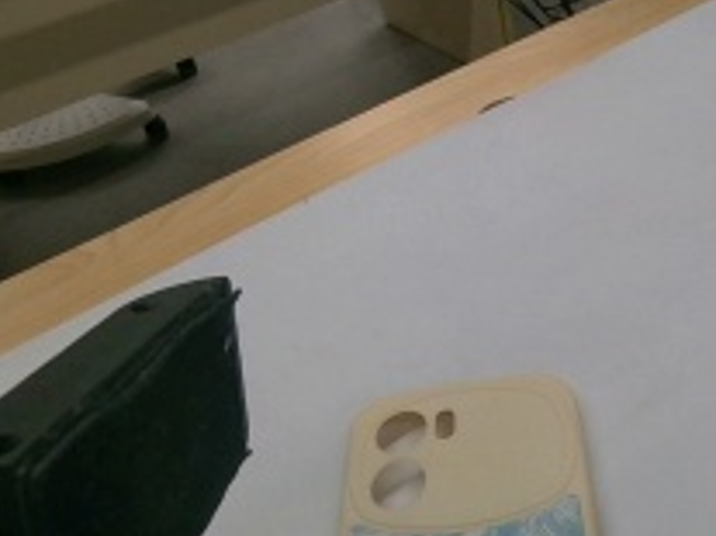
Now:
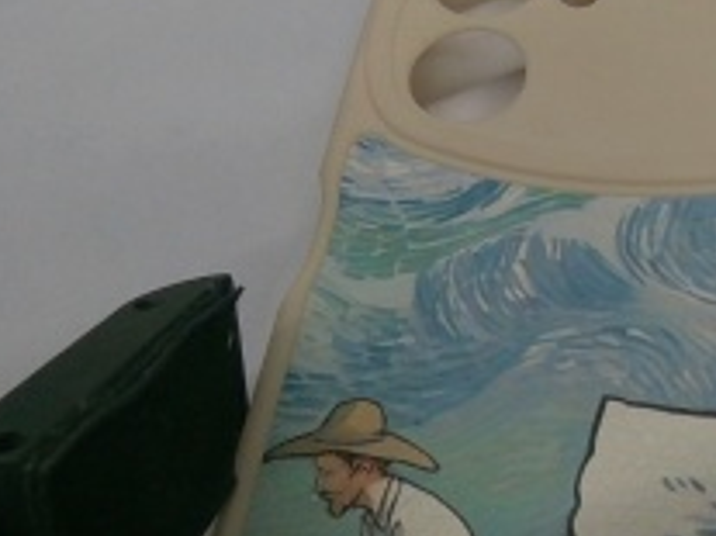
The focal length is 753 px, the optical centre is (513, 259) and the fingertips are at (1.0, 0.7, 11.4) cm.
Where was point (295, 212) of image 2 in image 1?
out of view
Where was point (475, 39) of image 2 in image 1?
[399, 464]
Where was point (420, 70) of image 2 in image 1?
[375, 487]
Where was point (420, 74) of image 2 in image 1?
[375, 488]
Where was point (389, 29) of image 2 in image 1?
[357, 467]
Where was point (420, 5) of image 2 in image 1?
[370, 451]
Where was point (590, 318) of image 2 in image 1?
out of view
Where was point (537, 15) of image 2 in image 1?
[427, 446]
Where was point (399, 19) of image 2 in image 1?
[361, 460]
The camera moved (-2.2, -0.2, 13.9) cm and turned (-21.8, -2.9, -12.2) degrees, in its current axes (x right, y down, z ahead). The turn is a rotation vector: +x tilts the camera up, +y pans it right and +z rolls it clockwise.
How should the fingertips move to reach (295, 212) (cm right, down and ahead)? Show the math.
Same point in image 1: out of view, so can't triangulate
Estimated depth ~ 12.0 cm
Right of the camera = (x - centre x) * depth / focal length = (295 - 513) * 12.0 / 753 = -3.5 cm
Down from the camera = (y - centre y) * depth / focal length = (212 - 259) * 12.0 / 753 = -0.7 cm
Offset = (right, down, depth) - fingertips = (-3.5, -0.7, 12.0) - (1.0, 0.7, 11.4) = (-4.5, -1.4, 0.6) cm
Would closing now pinch that exact spot? maybe
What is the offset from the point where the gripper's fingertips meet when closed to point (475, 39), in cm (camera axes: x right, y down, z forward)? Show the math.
Same point in image 1: (399, 464)
Lens distortion: small
With the camera's turn undone = (399, 464) rotated by (21.8, 2.9, 12.2) degrees = (431, 150)
Shift in y = 150 - 39 = 111 px
Pixels from centre = 150 - 259 = -109 px
Depth = (focal length * move down - pixels from centre * move ahead) / shift = (753 * (-0.2) - (-109) * 13.9) / 111 = (-150.6 - (-1515.1)) / 111 = 1364.5 / 111 = 12.3 cm
Right of the camera = (x - centre x) * depth / focal length = (475 - 513) * 12.3 / 753 = -0.6 cm
Down from the camera = (y - centre y) * depth / focal length = (39 - 259) * 12.3 / 753 = -3.6 cm
Offset = (right, down, depth) - fingertips = (-0.6, -3.6, 12.3) - (1.0, 0.7, 11.4) = (-1.6, -4.3, 0.9) cm
Would closing now pinch that exact spot? no
